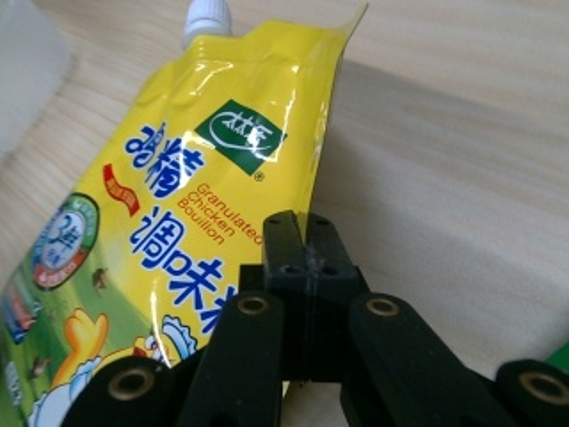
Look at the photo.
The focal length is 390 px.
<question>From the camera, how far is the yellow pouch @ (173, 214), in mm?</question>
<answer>122 millimetres from the camera.</answer>
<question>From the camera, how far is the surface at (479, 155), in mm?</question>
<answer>150 millimetres from the camera.</answer>
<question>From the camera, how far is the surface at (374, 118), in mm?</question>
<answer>168 millimetres from the camera.</answer>
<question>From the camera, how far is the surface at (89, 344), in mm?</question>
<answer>120 millimetres from the camera.</answer>
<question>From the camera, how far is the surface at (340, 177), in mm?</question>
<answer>164 millimetres from the camera.</answer>
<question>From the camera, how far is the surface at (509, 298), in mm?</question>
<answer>131 millimetres from the camera.</answer>
